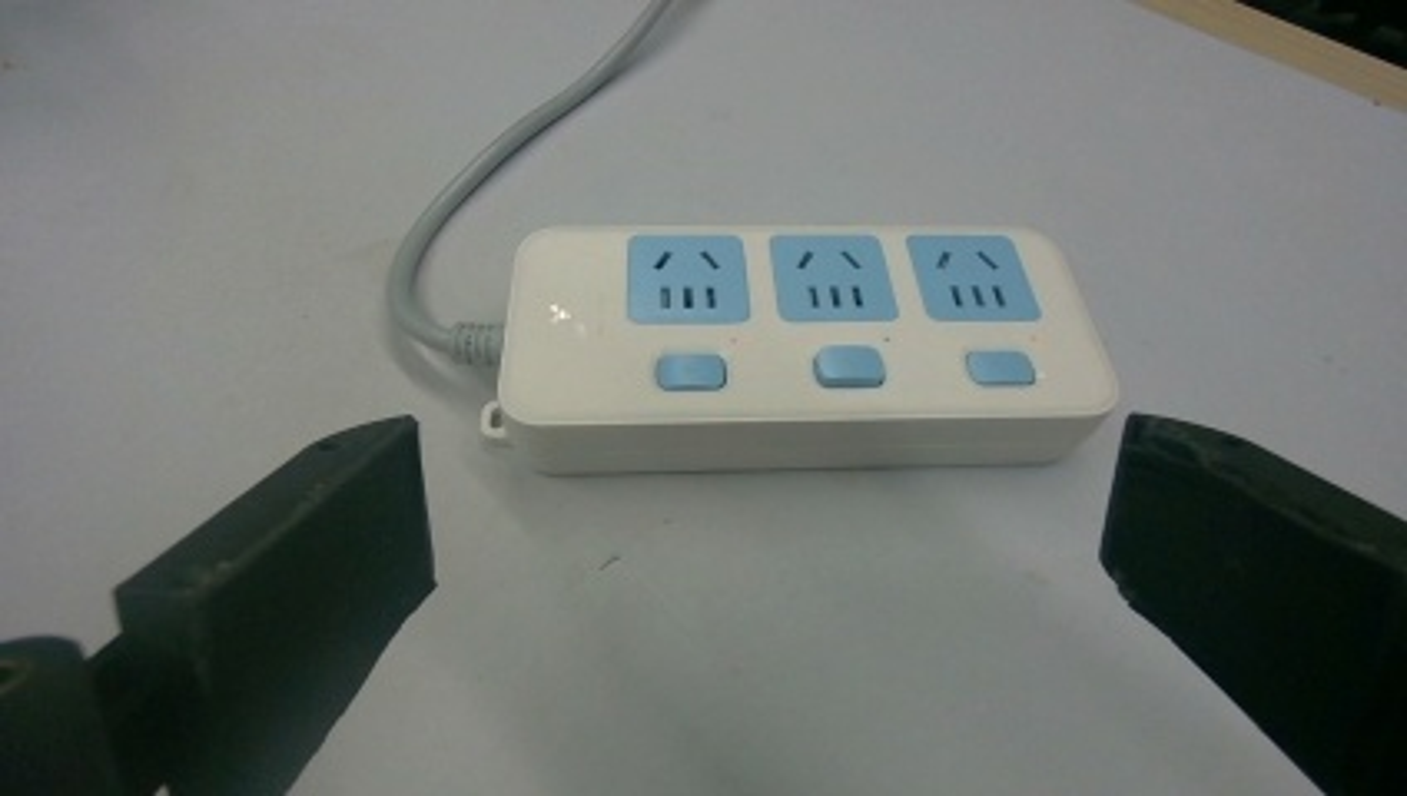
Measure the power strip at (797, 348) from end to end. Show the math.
True span ~ 16.4 cm
Edges: (505, 352), (1099, 344)
Span in pixels = sqrt((1099 - 505)**2 + (352 - 344)**2) = 594 px
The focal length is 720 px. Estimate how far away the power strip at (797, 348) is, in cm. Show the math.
Depth = focal length * true span / span in pixels = 720 * 16.4 / 594 = 19.9 cm
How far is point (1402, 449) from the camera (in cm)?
21.9
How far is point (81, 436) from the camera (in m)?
0.205
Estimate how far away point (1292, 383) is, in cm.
23.2
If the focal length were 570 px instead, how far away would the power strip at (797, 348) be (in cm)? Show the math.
Depth = focal length * true span / span in pixels = 570 * 16.4 / 594 = 15.7 cm
